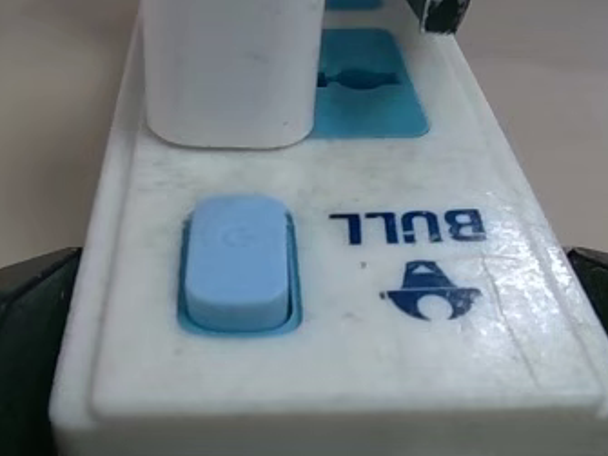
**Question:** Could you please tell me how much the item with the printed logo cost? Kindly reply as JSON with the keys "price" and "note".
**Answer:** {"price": null, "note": "Sorry, the price can't be told from the photo."}

**Question:** does the spot at pixel x=153, y=231 exceed 13 centimeters in distance from the camera
True or false?
**Answer:** false

**Question:** How far is the blue switch at pixel x=238, y=264 from me, looking through this camera (centimetres)?
**Answer:** 7.7 centimeters

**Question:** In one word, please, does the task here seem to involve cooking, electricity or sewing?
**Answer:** Electricity

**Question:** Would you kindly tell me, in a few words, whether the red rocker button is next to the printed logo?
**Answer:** Yes, but it's blue, not red.

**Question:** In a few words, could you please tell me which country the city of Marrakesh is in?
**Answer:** It's in Morocco.

**Question:** Give me the range from the camera to the spot at pixel x=447, y=189. Give it in centimetres.
**Answer:** 9.4 centimeters

